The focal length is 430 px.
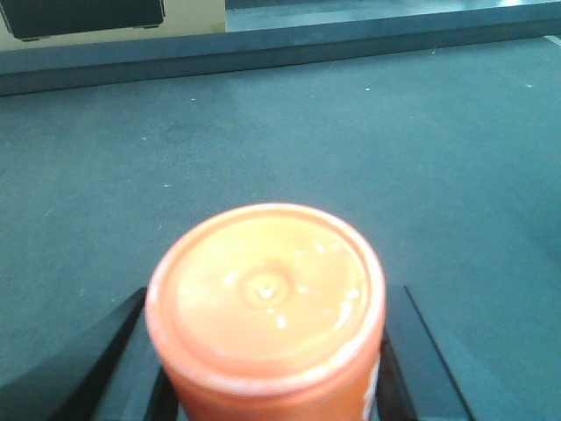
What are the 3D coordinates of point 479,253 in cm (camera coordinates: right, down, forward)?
(26.0, 7.9, 54.5)

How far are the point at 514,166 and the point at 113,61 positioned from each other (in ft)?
2.223

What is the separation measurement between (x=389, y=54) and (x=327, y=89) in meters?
0.205

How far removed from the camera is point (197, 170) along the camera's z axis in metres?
0.642

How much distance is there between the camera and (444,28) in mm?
932

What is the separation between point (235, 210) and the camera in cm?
10.7

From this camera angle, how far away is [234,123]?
734mm

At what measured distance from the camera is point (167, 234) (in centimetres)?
54.9

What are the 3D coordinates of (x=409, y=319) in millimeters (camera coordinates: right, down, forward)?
(29, 27, 92)

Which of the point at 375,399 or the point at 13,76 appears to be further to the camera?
the point at 13,76

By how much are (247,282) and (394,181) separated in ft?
1.916

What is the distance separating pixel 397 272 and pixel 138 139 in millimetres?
437

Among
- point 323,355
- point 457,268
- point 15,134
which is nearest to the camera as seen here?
point 323,355

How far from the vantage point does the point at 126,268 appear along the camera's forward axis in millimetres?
509

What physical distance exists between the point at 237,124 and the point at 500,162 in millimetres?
422

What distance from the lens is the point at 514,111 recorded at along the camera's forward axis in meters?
0.790

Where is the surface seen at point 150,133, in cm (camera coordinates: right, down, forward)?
(-19.5, -9.1, 70.4)

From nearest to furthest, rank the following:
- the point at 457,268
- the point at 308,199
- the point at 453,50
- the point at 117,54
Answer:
the point at 457,268, the point at 308,199, the point at 117,54, the point at 453,50

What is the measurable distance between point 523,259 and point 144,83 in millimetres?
667

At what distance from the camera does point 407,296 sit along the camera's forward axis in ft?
0.326

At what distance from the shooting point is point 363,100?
0.800 meters

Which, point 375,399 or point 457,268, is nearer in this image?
point 375,399
